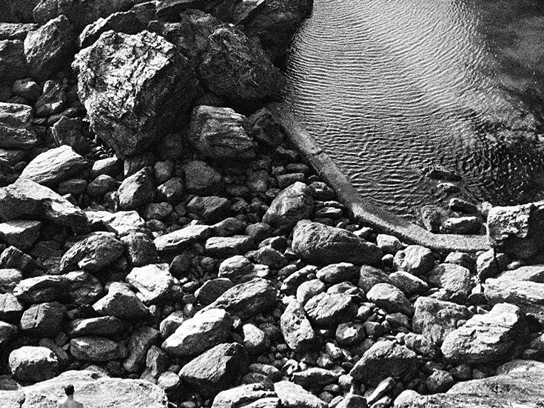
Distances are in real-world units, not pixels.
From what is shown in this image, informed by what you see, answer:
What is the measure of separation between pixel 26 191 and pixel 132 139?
3104 mm

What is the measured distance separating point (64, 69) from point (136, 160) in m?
4.96

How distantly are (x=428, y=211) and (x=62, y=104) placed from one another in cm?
1084

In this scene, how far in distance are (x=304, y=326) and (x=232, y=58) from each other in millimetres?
9855

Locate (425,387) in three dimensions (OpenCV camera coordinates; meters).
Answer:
(3.16, 3.74, 20.59)

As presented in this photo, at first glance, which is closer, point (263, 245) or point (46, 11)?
point (263, 245)

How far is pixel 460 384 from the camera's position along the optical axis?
20251 mm

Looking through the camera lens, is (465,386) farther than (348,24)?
No

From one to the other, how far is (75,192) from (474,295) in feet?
34.5

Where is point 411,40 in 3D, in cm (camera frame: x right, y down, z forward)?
(451, -527, 3157)

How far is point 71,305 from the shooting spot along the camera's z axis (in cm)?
2273

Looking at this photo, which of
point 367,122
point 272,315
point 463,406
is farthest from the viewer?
point 367,122

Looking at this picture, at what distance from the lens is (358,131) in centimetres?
2790

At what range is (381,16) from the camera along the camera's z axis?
32738 mm

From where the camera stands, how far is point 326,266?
23363mm

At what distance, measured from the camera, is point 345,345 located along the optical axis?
21513mm

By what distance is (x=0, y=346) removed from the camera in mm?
21612

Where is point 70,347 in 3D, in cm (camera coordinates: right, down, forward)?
(-431, 306, 2169)

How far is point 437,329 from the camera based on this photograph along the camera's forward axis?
21.5 m

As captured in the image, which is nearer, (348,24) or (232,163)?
(232,163)

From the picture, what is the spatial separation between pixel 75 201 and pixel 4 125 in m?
3.47

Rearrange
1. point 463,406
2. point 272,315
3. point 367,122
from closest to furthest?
point 463,406 < point 272,315 < point 367,122

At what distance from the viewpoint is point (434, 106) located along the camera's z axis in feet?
94.8
